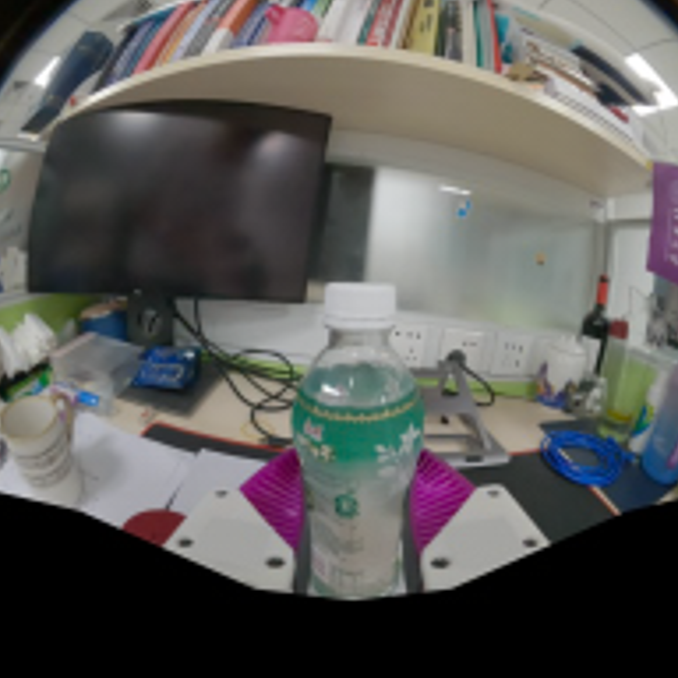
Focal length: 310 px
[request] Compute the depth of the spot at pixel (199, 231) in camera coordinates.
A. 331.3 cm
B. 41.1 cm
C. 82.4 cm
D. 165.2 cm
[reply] B
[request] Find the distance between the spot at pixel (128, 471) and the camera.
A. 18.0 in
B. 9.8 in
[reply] B
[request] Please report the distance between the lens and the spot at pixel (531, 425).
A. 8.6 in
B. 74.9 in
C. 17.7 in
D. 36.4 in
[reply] C
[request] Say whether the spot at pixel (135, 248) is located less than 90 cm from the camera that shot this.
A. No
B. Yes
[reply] B
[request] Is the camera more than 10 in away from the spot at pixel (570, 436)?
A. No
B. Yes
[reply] B
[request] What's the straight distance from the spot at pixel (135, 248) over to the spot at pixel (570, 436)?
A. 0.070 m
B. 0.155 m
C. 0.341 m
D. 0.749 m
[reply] D
